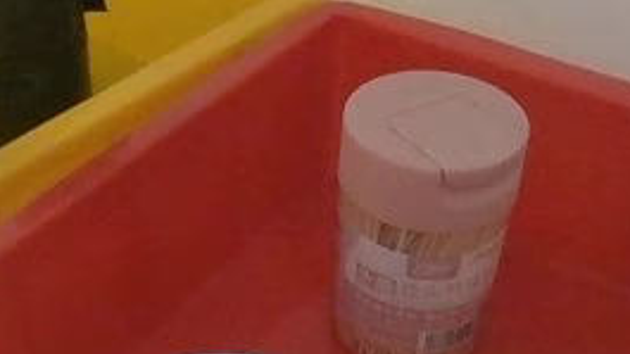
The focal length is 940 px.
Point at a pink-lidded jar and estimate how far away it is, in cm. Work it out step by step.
Location: (431, 143)
Edges: (340, 209), (501, 237)
Apparent size = √((501 - 340)² + (237 - 209)²) = 163 px
True size ≈ 4.4 cm
Depth = focal length · true size / apparent size = 940 · 4.4 / 163 = 25.4 cm
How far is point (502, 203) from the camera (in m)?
0.246
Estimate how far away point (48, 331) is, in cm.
25.3
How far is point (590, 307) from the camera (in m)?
0.307
